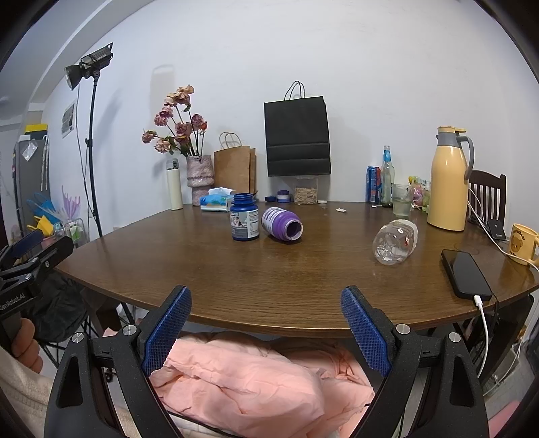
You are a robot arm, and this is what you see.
Seen by the camera, which item is not farther left, the white flask located at [175, 188] or the purple bottle located at [282, 224]?
the purple bottle
Does reaching the blue bottle located at [245, 217] with the camera take a longer move than reaching the white flask located at [175, 188]?
no
